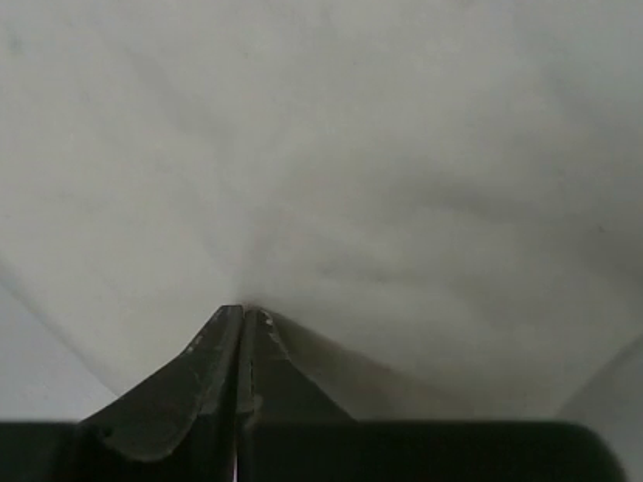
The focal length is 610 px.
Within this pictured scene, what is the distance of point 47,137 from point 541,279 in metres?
0.148

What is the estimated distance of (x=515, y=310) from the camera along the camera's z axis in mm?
126

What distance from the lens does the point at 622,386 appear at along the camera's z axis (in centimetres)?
11.9

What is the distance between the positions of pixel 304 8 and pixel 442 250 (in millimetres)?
60

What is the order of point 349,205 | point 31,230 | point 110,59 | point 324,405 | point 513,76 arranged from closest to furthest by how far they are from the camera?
1. point 324,405
2. point 513,76
3. point 349,205
4. point 110,59
5. point 31,230

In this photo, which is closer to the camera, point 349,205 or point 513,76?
point 513,76

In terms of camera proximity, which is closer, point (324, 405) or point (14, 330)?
point (324, 405)

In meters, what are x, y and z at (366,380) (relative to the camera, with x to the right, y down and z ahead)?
(0.010, 0.033, 0.145)

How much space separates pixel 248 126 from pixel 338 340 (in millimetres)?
56

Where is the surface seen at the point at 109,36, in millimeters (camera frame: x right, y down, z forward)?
(-58, -56, 162)

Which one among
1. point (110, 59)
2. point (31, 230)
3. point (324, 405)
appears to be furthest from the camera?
point (31, 230)

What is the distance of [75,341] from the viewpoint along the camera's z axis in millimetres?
199

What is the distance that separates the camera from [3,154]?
196 millimetres

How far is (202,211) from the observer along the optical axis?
159mm

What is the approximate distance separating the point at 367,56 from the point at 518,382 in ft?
0.244

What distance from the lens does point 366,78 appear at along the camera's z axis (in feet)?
0.427

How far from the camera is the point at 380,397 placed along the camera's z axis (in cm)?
14.4

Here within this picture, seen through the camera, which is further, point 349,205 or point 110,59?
point 110,59

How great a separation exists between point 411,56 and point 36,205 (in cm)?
13.4

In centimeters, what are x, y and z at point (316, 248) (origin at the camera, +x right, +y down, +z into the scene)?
(-0.1, 0.2, 14.4)

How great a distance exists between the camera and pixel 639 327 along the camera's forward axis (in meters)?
0.116

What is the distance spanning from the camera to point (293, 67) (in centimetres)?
13.8

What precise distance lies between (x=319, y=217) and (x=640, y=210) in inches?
2.53
